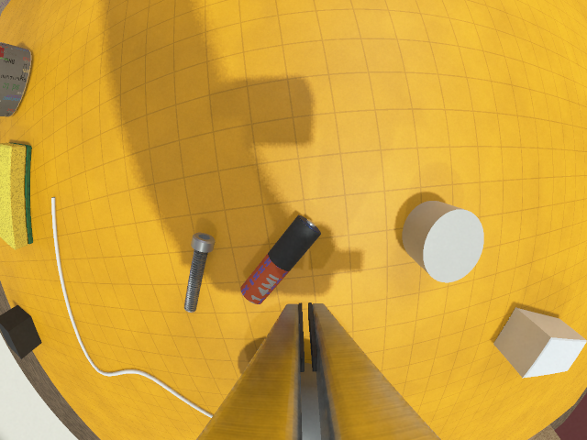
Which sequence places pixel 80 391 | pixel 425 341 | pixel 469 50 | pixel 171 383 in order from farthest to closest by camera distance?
pixel 80 391 > pixel 171 383 > pixel 425 341 > pixel 469 50

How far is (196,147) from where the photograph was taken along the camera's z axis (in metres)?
0.120

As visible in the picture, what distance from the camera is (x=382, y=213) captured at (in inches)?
4.78

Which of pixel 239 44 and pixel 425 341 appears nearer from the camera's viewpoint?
pixel 239 44

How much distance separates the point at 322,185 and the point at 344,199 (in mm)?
13

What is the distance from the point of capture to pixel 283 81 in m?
0.110

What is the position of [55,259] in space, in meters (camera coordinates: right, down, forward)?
(-0.212, 0.035, 0.145)

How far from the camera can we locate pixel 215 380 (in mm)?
155

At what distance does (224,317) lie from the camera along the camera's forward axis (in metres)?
0.141

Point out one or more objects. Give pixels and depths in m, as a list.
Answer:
- bolt [197, 268]: 0.123 m
- cylinder [443, 239]: 0.095 m
- block [531, 341]: 0.100 m
- battery [280, 259]: 0.115 m
- sponge [19, 194]: 0.121 m

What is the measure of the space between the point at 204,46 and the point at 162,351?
0.209 metres

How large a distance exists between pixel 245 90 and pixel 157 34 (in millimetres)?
77

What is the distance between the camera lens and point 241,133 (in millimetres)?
117

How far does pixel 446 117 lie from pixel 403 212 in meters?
0.058

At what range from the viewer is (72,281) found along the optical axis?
0.148 m

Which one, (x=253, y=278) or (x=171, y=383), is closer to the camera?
(x=253, y=278)

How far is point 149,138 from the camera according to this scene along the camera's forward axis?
120 millimetres

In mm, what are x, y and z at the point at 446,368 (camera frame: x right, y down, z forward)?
(120, 117, 143)
